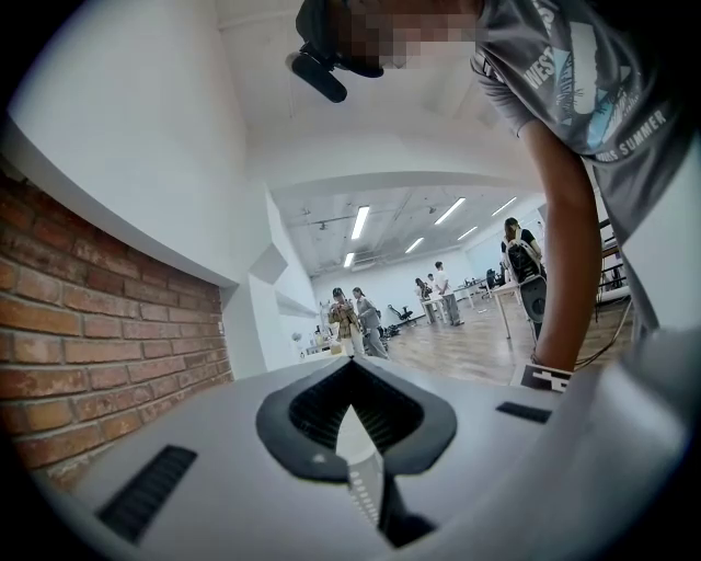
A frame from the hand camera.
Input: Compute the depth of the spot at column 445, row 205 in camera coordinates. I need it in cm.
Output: 385.3 centimetres
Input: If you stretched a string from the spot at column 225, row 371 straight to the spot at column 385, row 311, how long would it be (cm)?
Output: 494.0 centimetres
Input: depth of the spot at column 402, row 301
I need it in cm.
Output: 529.9 centimetres
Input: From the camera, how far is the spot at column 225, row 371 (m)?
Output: 0.628 metres
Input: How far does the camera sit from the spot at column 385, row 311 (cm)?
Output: 522.3 centimetres
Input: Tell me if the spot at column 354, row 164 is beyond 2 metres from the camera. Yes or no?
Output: No
